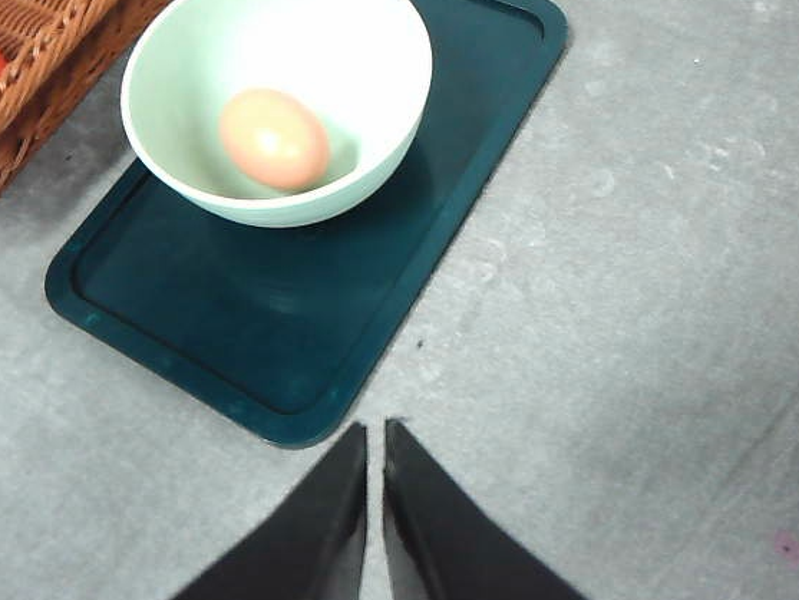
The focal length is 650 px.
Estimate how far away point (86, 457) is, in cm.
28.3
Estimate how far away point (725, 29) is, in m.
0.338
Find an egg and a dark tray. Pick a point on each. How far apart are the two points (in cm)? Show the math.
Egg: at (273, 137), depth ≈ 29.0 cm
Dark tray: at (270, 323), depth ≈ 29.6 cm
Offset across the image ≈ 8.4 cm
Depth offset = 29.6 − 29.0 = 0.6 cm
Straight-line distance = √(offset across the image² + depth offset²) = √(8.4² + 0.6²) = 8.4 cm
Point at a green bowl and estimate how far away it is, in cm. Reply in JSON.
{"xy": [314, 29], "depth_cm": 32.1}
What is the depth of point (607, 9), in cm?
35.1
